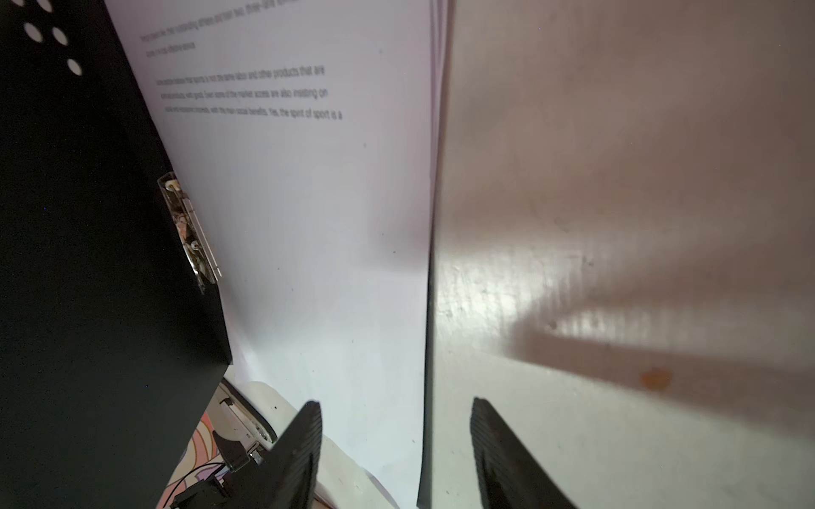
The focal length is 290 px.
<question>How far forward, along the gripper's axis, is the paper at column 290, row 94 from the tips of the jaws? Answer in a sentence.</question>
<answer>Looking down the gripper's axis, the fingertips are behind the paper at column 290, row 94 by 5.9 centimeters.</answer>
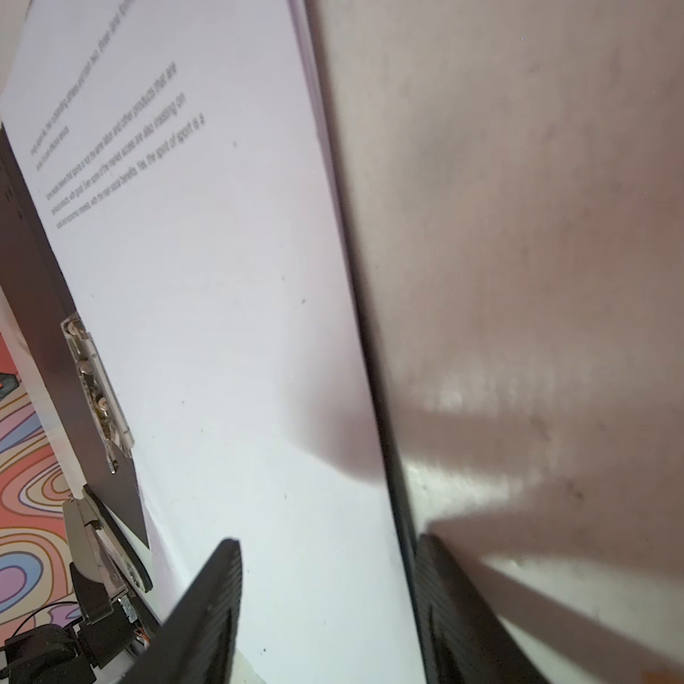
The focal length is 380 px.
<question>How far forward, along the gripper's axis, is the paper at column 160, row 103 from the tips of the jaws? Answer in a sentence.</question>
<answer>Looking down the gripper's axis, the fingertips are behind the paper at column 160, row 103 by 5.7 centimeters.</answer>
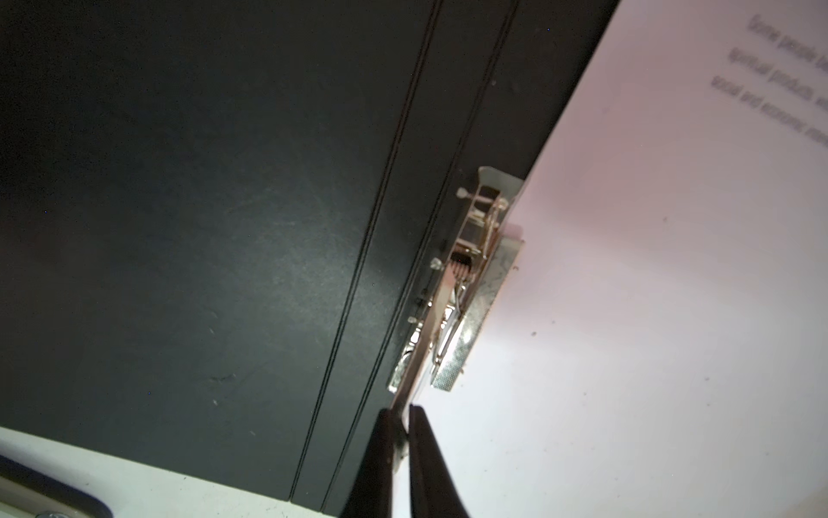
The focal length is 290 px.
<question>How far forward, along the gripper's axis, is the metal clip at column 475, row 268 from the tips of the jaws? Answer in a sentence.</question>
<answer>Looking down the gripper's axis, the fingertips are behind the metal clip at column 475, row 268 by 2.7 centimeters.</answer>
